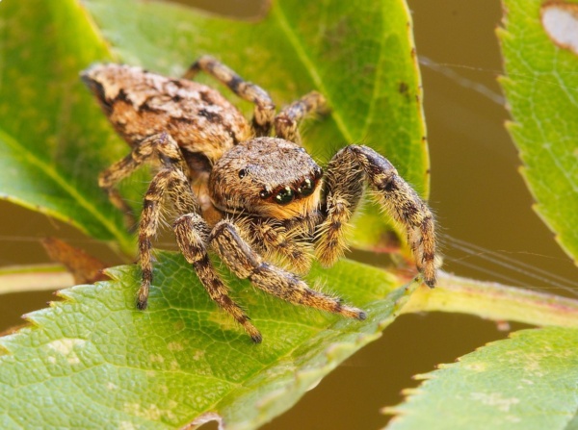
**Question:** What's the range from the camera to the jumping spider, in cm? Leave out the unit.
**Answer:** 3

